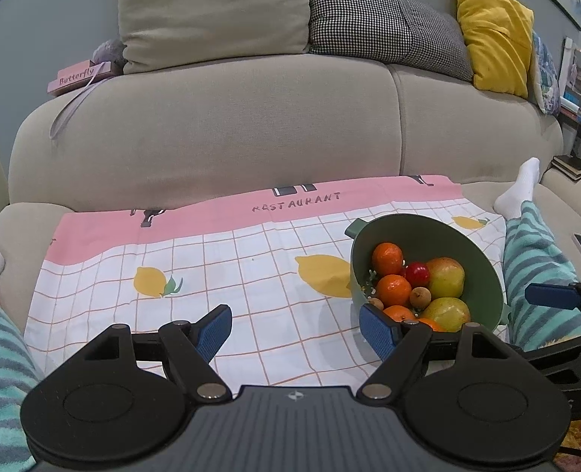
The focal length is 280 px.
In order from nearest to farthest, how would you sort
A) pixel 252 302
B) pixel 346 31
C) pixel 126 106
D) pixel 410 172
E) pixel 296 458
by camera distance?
pixel 296 458 → pixel 252 302 → pixel 126 106 → pixel 346 31 → pixel 410 172

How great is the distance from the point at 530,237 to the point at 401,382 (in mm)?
446

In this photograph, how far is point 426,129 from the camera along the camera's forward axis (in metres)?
0.588

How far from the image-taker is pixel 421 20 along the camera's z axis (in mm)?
502

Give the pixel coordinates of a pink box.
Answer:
[79,78]

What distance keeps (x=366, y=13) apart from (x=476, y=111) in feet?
1.304

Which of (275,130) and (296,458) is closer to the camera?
(296,458)

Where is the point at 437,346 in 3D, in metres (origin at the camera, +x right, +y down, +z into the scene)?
(0.052, 0.039, 0.085)

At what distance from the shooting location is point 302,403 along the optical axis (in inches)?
2.10

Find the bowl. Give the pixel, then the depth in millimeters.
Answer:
[456,236], 329 millimeters

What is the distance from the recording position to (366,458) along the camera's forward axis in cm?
3.7

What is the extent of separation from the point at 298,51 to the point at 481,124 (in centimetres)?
53.6

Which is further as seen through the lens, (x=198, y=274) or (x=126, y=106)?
(x=126, y=106)

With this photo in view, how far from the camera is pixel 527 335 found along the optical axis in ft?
0.851

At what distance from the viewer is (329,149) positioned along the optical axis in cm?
55.8

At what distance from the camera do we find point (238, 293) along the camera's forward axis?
34.2 cm

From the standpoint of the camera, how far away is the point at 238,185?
21.28 inches

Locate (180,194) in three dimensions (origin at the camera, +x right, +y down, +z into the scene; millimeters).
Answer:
(-217, -82, 520)

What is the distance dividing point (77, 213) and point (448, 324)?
0.663 m
